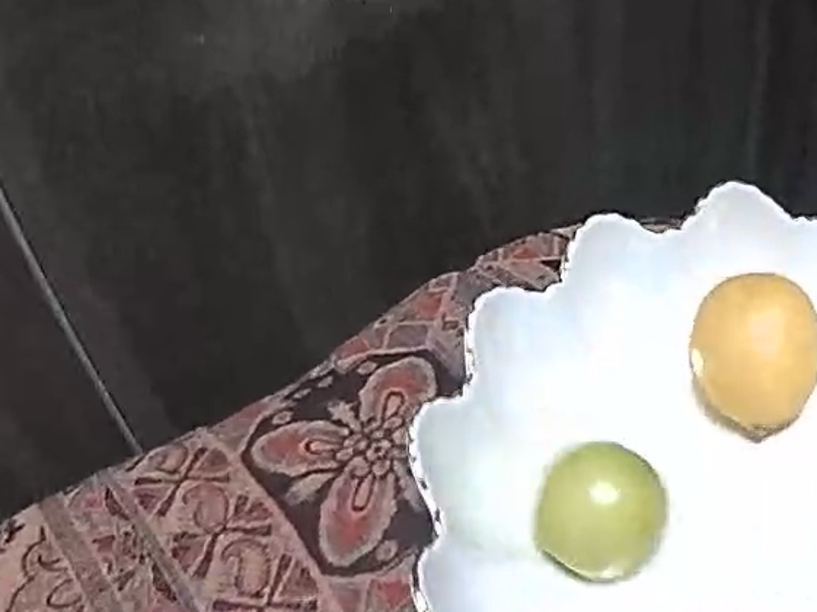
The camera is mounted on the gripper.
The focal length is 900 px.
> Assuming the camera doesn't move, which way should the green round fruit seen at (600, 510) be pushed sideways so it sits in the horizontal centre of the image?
left
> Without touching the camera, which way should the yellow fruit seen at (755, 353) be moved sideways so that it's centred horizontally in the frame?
left
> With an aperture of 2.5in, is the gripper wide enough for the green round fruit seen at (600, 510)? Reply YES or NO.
YES
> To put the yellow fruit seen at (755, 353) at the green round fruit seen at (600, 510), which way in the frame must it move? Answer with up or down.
down
